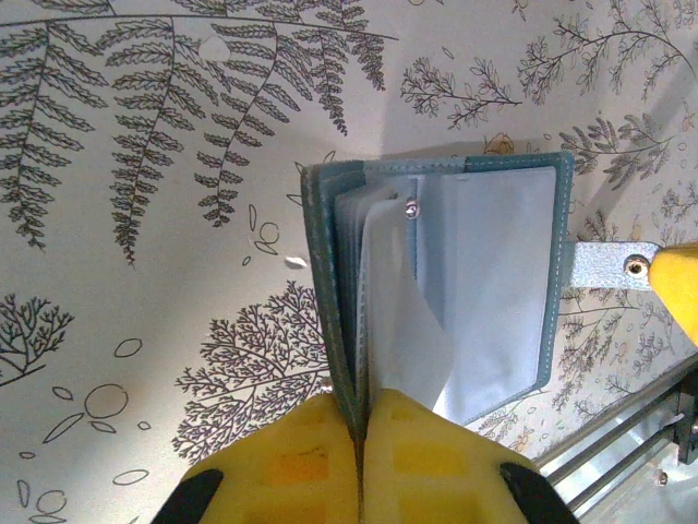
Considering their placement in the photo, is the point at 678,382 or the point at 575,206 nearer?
the point at 575,206

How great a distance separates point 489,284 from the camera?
0.155 meters

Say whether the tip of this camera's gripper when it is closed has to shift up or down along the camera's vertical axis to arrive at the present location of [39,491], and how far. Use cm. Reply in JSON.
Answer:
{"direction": "down", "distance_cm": 1.9}

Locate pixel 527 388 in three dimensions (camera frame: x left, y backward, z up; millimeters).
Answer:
(-75, -182, -54)

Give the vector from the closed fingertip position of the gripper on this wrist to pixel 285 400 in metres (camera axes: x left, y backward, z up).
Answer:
(0.022, -0.036, -0.008)

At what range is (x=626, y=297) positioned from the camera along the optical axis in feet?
0.789

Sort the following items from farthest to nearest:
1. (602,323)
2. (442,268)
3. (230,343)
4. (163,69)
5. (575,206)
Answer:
(602,323) → (575,206) → (442,268) → (230,343) → (163,69)

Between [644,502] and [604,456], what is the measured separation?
0.282ft

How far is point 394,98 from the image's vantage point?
5.22 inches

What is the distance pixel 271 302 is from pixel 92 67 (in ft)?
0.229

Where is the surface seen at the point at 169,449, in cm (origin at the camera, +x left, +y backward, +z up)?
(4.9, -11.3, -5.0)

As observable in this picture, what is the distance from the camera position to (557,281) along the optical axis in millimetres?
177

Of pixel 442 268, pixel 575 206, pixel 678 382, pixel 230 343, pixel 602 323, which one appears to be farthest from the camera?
pixel 678 382

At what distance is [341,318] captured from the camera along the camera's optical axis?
0.089 metres

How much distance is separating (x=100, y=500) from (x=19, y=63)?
10.1 cm

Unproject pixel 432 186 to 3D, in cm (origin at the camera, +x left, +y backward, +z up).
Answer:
(-2.5, -13.6, 2.4)

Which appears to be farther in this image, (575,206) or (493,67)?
(575,206)

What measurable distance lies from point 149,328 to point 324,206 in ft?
0.178

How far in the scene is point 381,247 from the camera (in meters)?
0.094

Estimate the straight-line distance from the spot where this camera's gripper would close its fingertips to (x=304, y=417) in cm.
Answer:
1.8

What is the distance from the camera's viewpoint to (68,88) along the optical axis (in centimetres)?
8.8

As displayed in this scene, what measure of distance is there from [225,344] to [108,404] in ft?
0.101

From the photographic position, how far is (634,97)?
0.686ft

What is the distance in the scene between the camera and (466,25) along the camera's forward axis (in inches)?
5.64

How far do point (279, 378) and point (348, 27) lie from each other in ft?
0.340

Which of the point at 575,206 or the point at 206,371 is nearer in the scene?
the point at 206,371

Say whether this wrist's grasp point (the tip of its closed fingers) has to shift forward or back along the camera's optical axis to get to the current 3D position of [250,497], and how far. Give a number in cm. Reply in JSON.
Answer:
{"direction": "back", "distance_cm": 3.6}
